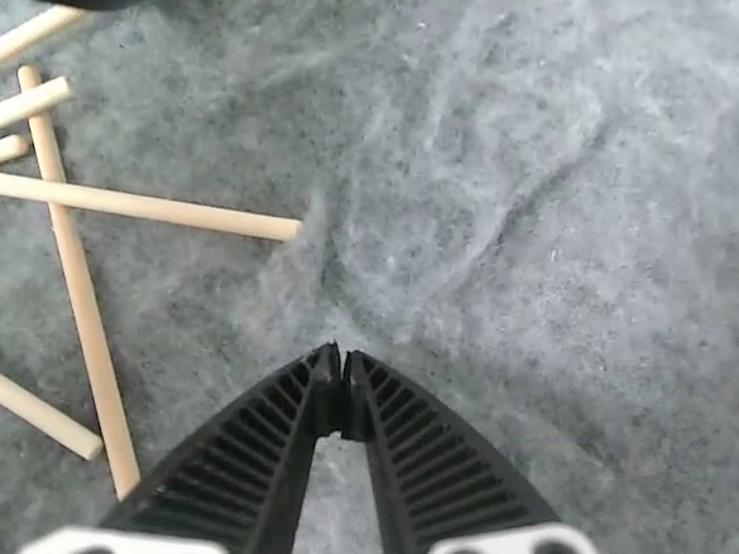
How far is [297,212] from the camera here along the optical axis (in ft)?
0.492

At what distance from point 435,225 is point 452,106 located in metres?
0.033

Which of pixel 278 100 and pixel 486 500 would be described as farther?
pixel 278 100

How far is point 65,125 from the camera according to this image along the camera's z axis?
0.163 metres

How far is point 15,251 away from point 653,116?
171mm

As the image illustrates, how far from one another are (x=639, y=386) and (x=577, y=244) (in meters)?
0.036

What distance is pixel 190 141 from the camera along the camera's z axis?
158 millimetres

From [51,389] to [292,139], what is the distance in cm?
8.9

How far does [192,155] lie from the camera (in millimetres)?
157

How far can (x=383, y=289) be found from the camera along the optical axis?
0.472 ft

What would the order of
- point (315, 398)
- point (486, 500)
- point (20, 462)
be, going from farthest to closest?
point (20, 462) > point (315, 398) > point (486, 500)

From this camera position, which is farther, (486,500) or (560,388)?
(560,388)

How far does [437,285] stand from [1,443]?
0.382ft

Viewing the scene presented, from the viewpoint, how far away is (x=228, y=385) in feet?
0.469

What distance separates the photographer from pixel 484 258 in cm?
14.3

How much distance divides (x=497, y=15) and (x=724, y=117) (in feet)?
0.208

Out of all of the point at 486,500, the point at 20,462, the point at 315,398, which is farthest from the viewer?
the point at 20,462

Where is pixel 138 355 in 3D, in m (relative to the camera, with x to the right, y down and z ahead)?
(-0.059, 0.020, 0.147)

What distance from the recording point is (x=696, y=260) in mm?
138

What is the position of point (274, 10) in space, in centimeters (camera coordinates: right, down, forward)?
(-2.7, -7.6, 16.3)

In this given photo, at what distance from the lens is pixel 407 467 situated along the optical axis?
0.305 feet

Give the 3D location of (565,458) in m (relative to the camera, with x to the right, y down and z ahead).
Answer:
(0.044, 0.041, 0.132)
